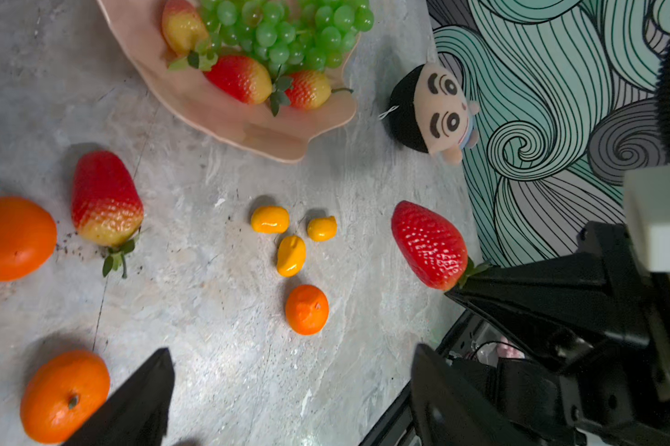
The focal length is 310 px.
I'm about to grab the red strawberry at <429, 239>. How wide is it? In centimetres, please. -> Approx. 3.5 centimeters
